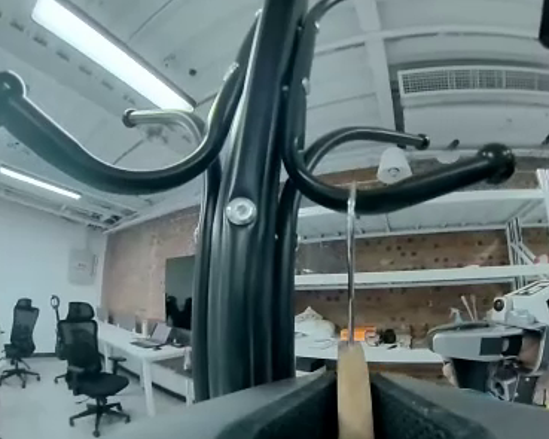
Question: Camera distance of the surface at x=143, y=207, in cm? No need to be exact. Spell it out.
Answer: four hundred six centimetres

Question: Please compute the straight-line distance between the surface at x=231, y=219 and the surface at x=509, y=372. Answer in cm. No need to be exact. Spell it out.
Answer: thirty-four centimetres

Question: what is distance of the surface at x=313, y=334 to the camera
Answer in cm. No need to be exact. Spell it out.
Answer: one hundred thirty-two centimetres

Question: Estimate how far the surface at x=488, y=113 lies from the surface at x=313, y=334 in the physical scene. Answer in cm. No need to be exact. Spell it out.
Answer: two hundred centimetres

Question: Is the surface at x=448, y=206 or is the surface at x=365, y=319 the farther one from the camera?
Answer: the surface at x=365, y=319

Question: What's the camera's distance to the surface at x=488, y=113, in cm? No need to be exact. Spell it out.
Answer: one hundred ten centimetres

